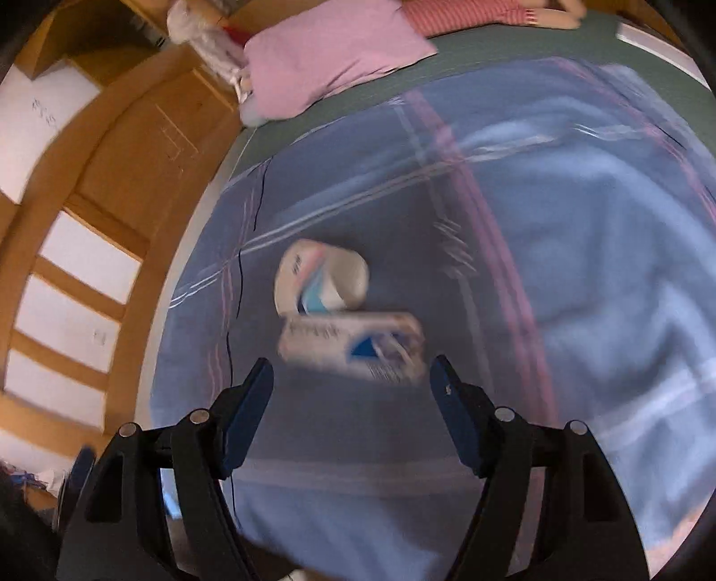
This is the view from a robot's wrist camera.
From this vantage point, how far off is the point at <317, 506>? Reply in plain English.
Estimated at 19.6 cm.
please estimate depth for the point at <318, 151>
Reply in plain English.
That's 44.8 cm.
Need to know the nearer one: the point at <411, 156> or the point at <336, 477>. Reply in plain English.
The point at <336, 477> is closer to the camera.
